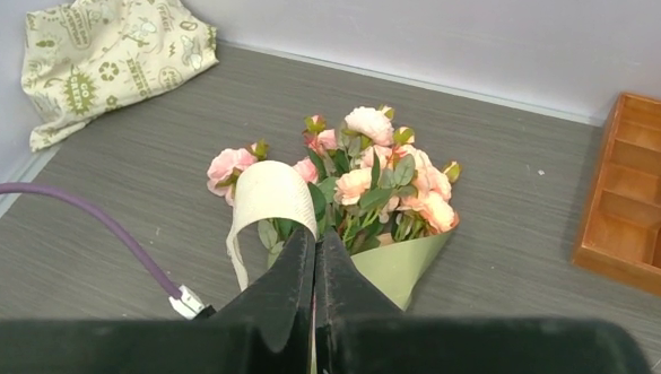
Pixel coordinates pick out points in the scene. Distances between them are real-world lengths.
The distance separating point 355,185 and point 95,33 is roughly twenty-one inches.
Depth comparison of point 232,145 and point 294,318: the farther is point 232,145.
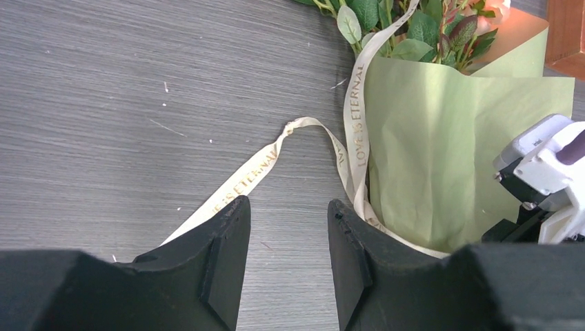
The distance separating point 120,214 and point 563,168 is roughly thirteen inches.
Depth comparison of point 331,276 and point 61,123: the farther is point 331,276.
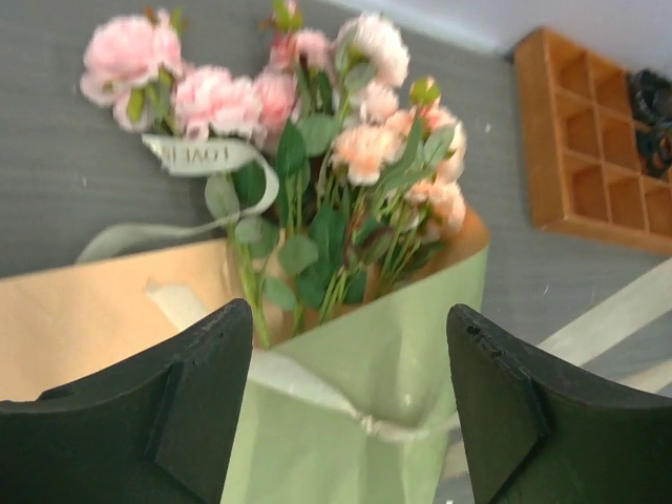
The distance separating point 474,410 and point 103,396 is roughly three inches.
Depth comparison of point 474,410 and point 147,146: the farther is point 147,146.
